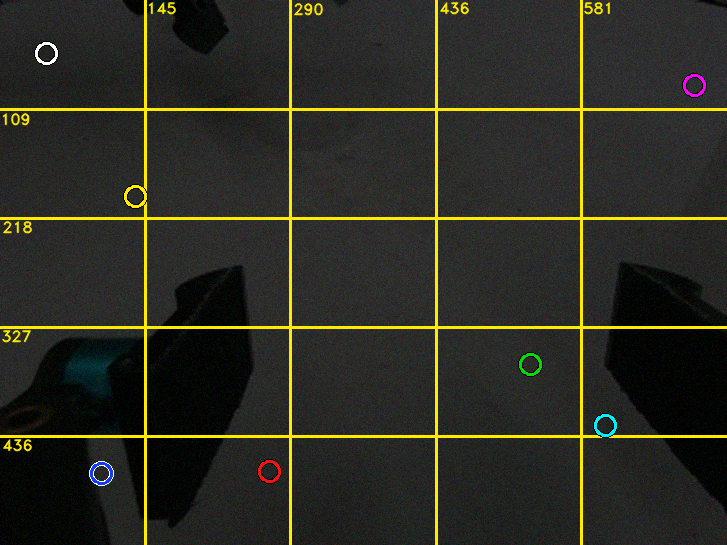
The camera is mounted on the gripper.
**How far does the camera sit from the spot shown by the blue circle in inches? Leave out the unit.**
4.7

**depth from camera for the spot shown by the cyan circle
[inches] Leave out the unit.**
5.0

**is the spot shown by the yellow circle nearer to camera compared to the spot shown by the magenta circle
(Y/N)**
Y.

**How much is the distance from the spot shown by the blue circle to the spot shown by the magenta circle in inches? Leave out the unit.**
12.7

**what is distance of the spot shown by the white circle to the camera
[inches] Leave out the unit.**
13.6

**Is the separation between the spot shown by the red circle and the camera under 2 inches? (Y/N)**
N.

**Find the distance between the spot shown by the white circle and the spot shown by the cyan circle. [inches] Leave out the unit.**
15.9

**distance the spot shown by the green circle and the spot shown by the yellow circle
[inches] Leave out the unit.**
6.9

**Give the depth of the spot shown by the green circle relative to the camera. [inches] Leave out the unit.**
5.6

